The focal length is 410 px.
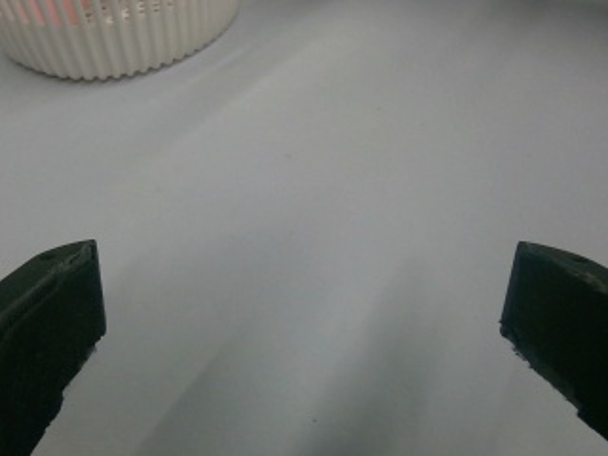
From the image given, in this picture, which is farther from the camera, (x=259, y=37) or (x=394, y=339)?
(x=259, y=37)

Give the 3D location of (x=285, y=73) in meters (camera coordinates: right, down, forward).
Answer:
(-0.011, -0.089, 0.237)

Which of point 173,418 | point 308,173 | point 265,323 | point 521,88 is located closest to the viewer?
point 173,418

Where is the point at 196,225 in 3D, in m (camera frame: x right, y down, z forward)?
(-0.043, -0.001, 0.163)

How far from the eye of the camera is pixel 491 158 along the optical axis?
207 millimetres

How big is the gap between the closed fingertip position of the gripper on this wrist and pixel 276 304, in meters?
0.038

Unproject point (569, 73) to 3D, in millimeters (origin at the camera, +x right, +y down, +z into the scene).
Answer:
(160, -94, 265)

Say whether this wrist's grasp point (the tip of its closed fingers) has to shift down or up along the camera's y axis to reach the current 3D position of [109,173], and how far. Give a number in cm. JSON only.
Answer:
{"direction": "up", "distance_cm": 3.1}

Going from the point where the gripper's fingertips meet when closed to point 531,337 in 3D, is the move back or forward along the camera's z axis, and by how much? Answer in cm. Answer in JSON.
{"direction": "back", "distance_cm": 2.4}

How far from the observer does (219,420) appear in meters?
0.120

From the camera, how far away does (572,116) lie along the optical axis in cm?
23.5

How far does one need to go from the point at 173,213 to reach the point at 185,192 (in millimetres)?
12

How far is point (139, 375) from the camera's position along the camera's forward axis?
0.125 meters

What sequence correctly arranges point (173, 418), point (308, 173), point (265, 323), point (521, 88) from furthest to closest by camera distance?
1. point (521, 88)
2. point (308, 173)
3. point (265, 323)
4. point (173, 418)

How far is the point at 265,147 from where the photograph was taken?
0.644 feet

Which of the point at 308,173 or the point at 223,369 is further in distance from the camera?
the point at 308,173

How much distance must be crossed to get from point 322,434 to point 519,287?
69 millimetres

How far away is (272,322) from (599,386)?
9.0 centimetres

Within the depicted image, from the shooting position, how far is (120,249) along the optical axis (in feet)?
0.498

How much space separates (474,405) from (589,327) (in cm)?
6.7

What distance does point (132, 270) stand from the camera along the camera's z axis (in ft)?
0.482

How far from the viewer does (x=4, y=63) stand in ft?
0.711

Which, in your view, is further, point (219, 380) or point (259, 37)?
point (259, 37)

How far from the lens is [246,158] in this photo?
19.0 cm

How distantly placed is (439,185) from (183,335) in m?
0.129

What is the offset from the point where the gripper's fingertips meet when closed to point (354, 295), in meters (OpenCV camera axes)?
(0.019, 0.017, 0.038)

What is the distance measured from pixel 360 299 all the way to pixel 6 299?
114 millimetres
